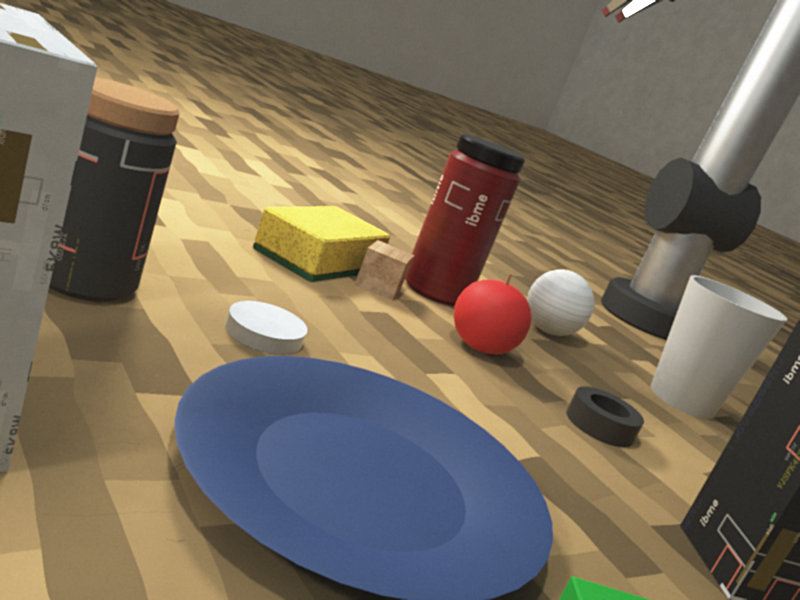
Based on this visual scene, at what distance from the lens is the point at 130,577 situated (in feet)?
0.914

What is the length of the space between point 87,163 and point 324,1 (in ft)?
11.664

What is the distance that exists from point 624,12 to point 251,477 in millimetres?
1212

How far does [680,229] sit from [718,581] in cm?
52.8

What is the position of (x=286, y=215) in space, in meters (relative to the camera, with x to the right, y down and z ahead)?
(-0.099, -0.074, 0.655)

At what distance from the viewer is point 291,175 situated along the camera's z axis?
996 mm

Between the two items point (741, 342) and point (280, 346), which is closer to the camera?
point (280, 346)

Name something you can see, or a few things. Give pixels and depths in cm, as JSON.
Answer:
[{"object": "jar", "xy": [115, 192], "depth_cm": 43.9}, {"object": "sponge", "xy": [316, 241], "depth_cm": 63.2}]

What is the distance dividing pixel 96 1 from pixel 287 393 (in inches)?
85.21

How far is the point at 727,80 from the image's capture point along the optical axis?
3856 millimetres

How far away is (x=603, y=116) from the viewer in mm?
4470

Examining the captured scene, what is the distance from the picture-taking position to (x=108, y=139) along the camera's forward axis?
1.399 feet

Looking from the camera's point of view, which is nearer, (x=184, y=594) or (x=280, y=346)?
(x=184, y=594)

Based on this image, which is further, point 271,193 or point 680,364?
point 271,193

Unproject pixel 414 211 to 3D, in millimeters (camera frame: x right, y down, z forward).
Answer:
(21, -125, 1064)

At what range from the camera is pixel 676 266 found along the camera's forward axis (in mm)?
886

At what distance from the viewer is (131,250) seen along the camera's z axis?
46.4 centimetres

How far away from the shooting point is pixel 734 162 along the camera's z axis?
33.11 inches
